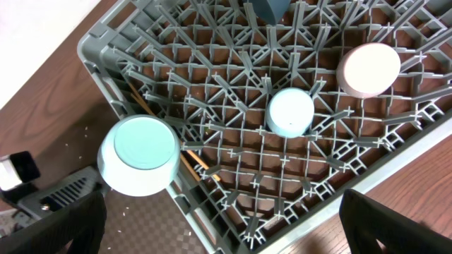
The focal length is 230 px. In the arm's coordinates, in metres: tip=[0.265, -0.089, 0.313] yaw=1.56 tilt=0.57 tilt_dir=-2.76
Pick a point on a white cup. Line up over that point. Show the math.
White cup: at (138, 154)
Going straight down, the gripper lands at: (268, 162)
Gap right in the image ≈ -0.158 m
Gap up in the image ≈ 0.015 m
Image right, in the arm's axes = (cos(yaw), sin(yaw)) = (cos(1.56), sin(1.56)) = (0.011, 1.000)
Image up, in the arm's axes = (-sin(yaw), cos(yaw)) = (-1.000, 0.011)
Move = gap right * image right + gap up * image up = -0.158 * (0.011, 1.000) + 0.015 * (-1.000, 0.011) = (-0.017, -0.158) m
Goal = tip + move = (0.265, -0.089) + (-0.017, -0.158) = (0.248, -0.247) m
Length of the move = sqrt((-0.017)^2 + (-0.158)^2) = 0.159 m
Lined up before moving (within 0.02 m)? 0.159 >= 0.02, so no
